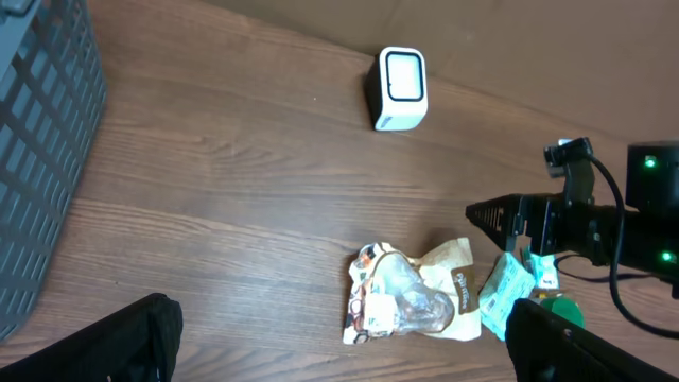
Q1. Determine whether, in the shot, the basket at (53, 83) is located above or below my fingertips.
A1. The basket at (53, 83) appears above the fingertips in the shot.

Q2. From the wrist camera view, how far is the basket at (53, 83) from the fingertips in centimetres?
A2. It measures 34.8 cm.

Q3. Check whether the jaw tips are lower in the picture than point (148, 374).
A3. No.

